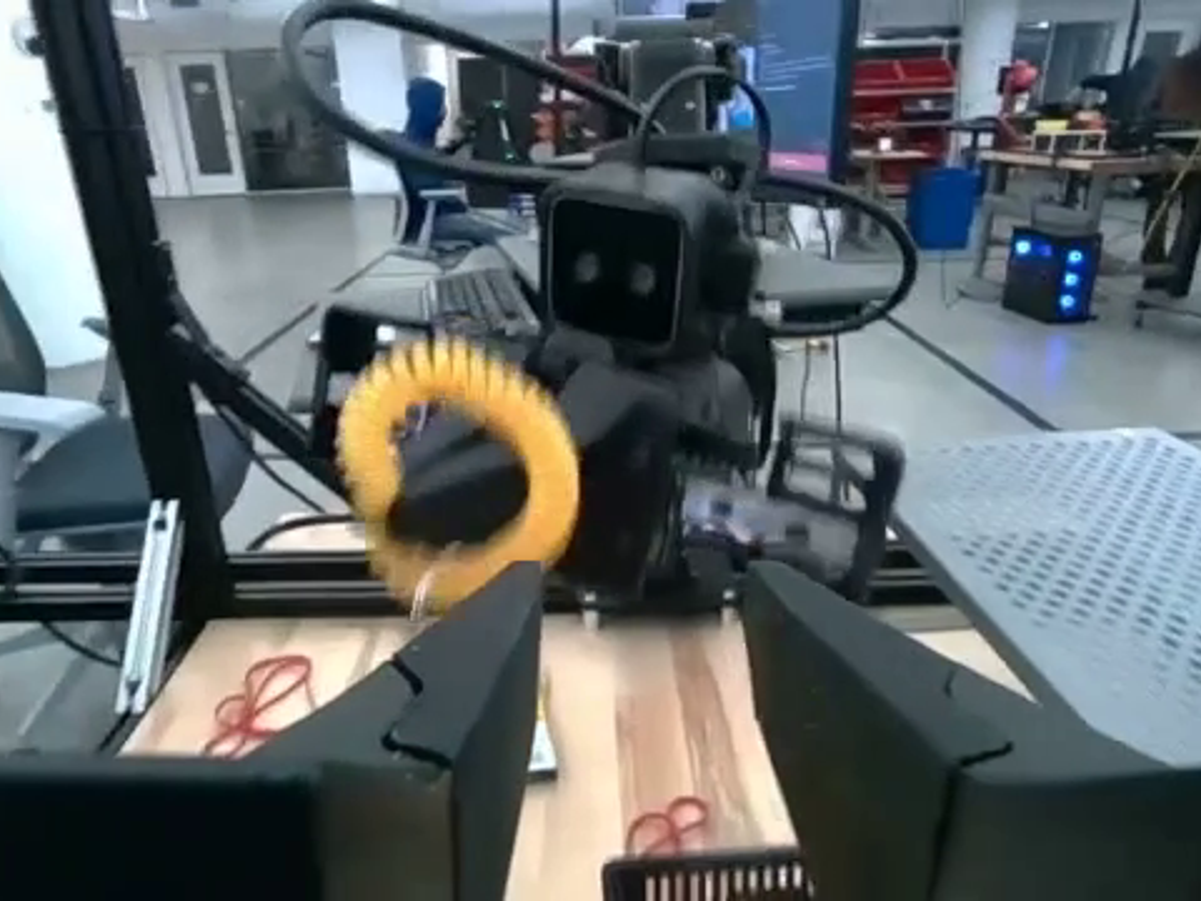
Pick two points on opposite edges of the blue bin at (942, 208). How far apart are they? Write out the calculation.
Real size ~ 52.5 cm
Edge pixels: (943, 168), (943, 249)
Size in pixels = 249 - 168 = 81 px
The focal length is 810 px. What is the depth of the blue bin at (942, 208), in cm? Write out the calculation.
Distance = focal length * real size / size in pixels = 810 * 52.5 / 81 = 525.0 cm
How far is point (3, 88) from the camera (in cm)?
330.1
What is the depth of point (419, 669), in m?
0.07
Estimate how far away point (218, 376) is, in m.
0.57
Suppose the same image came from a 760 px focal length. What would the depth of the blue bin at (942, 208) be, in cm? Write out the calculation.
Distance = focal length * real size / size in pixels = 760 * 52.5 / 81 = 492.6 cm
